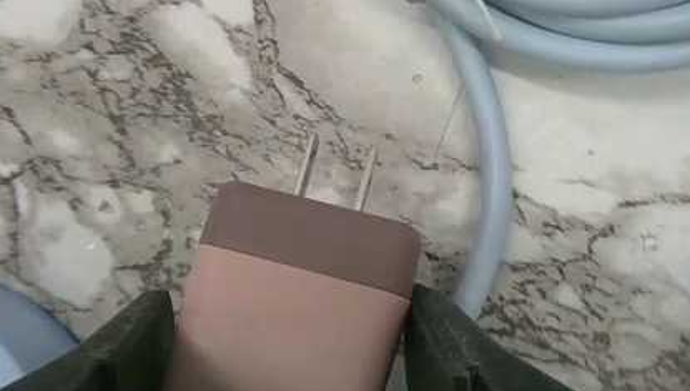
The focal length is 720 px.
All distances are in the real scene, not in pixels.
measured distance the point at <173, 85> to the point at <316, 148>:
4.3 cm
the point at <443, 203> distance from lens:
17.9 cm
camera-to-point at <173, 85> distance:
19.3 cm
